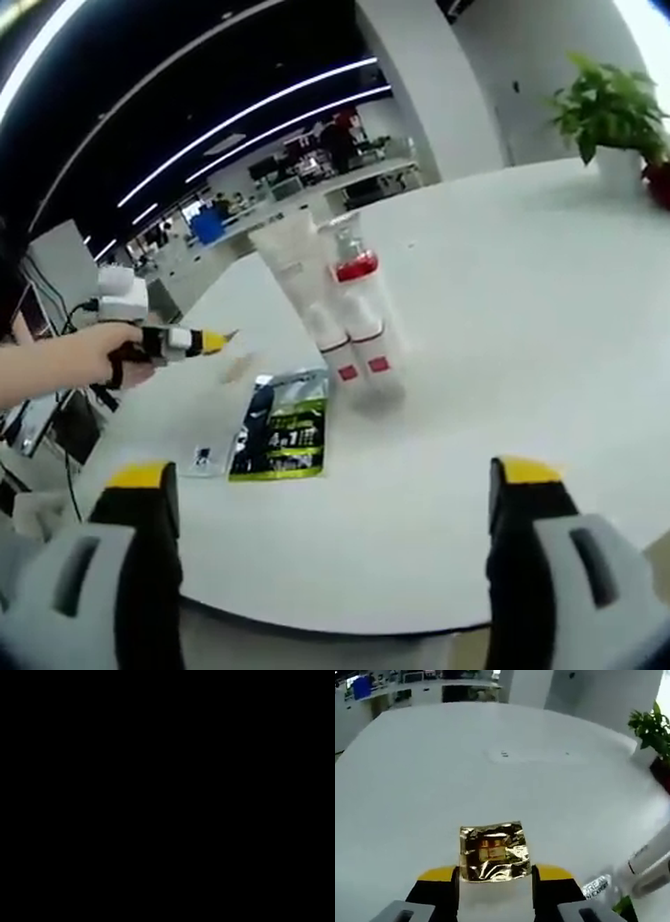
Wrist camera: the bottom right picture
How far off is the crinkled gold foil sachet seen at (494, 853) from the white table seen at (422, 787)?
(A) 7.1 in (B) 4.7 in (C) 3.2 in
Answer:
(A) 7.1 in
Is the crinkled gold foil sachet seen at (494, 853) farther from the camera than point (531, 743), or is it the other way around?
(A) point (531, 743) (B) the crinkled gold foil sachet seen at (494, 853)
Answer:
(A) point (531, 743)
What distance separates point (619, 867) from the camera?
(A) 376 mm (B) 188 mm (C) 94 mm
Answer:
(B) 188 mm
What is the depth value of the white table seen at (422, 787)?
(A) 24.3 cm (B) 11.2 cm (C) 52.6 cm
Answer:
(A) 24.3 cm
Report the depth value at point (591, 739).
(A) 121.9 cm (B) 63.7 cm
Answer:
(B) 63.7 cm
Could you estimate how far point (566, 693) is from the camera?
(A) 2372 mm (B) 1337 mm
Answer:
(A) 2372 mm
